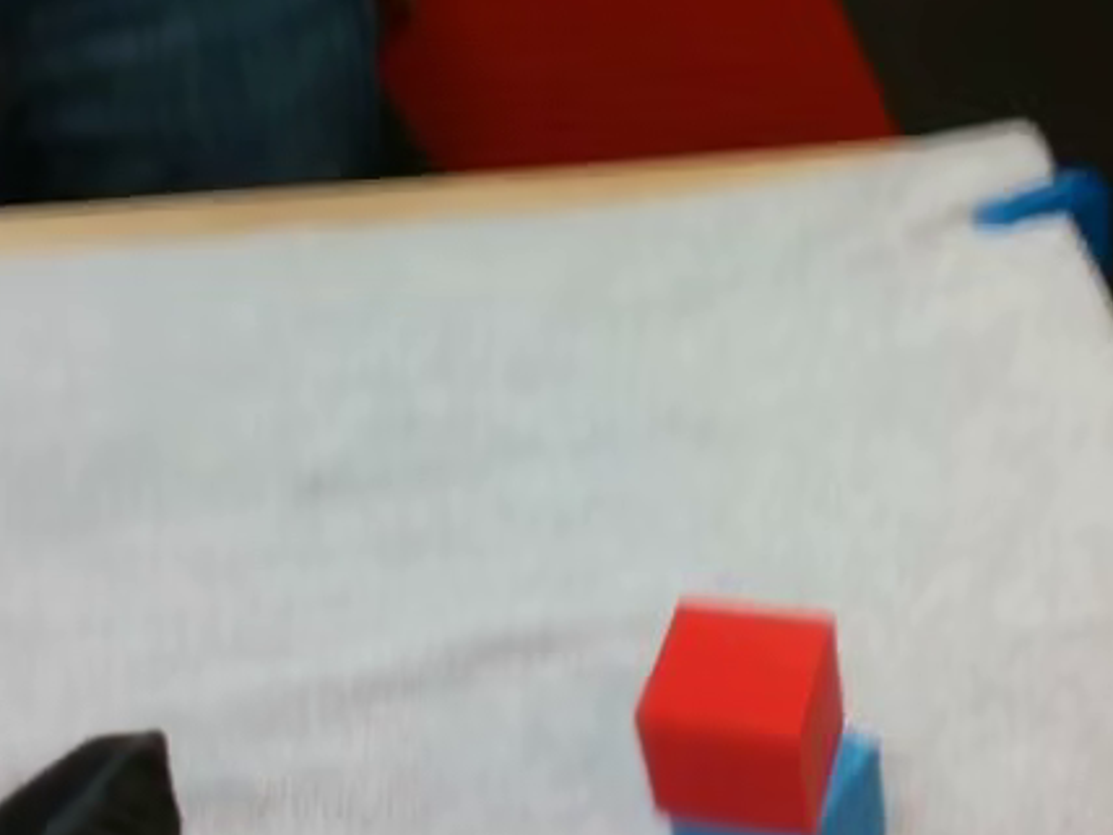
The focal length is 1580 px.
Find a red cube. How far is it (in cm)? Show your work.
Pixel: (739, 703)
Opposite edges: (725, 822), (754, 611)
Apparent span = sqrt((754 - 725)**2 + (822 - 611)**2) = 213 px
Physical span ~ 5.1 cm
Distance = focal length * physical span / apparent span = 1580 * 5.1 / 213 = 37.8 cm
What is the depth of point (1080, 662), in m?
0.46
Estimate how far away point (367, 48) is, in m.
0.83
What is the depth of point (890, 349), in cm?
59.5
